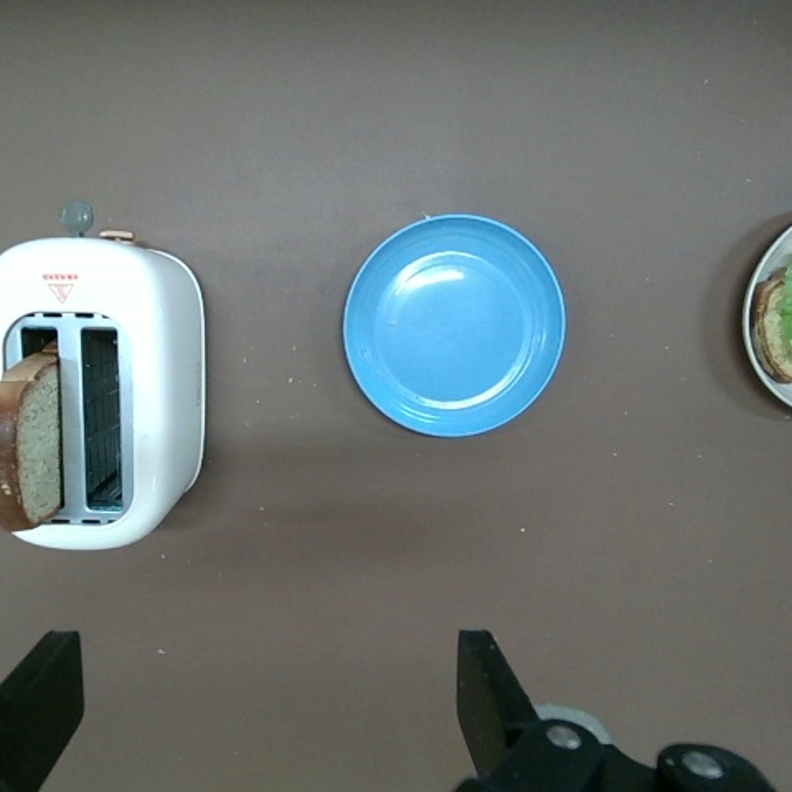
[INFO] fingers to the slice at pixel (x=22, y=408) forward along the gripper's axis (centimeters): 22.1
[INFO] the slice at pixel (x=22, y=408) L-R distance from jaws (centimeters; count right as positive): -16.4
[INFO] hand-cam up/down offset from the gripper axis to the toaster at pixel (x=117, y=304) (centimeters; positive means down): -10.5
